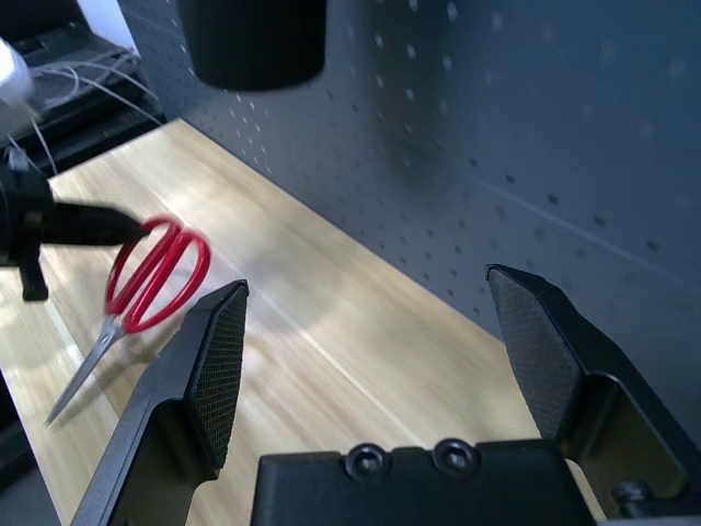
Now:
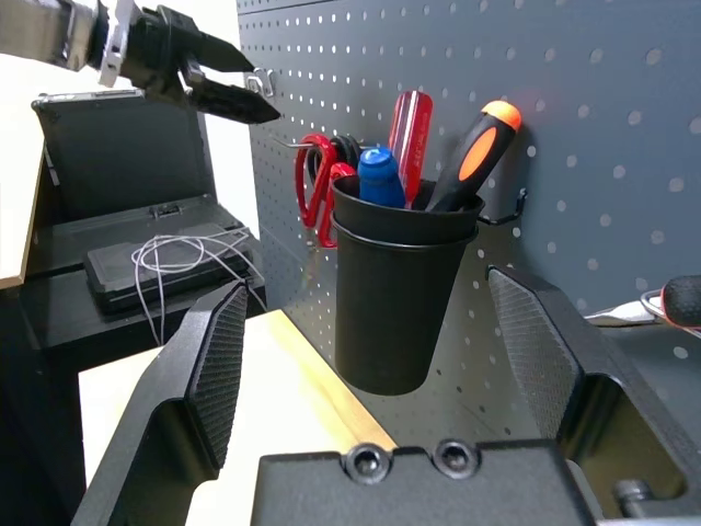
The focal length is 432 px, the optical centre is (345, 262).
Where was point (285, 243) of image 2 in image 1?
[156, 21]
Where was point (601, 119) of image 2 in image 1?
out of view
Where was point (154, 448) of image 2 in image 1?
on the gripper
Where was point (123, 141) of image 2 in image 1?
out of view
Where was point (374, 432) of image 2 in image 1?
[305, 217]
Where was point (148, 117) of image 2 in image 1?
out of view
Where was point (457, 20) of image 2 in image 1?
out of view
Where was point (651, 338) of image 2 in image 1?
out of view
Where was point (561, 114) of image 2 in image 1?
out of view
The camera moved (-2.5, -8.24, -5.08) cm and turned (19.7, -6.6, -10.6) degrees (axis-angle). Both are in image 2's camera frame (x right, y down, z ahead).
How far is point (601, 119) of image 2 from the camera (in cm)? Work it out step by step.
Match in image 1: out of view, so can't triangulate
Depth ≈ 19.0 cm
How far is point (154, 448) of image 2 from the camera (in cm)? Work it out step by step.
Match in image 1: it moves with the camera, so can't triangulate
Depth ≈ 7.7 cm
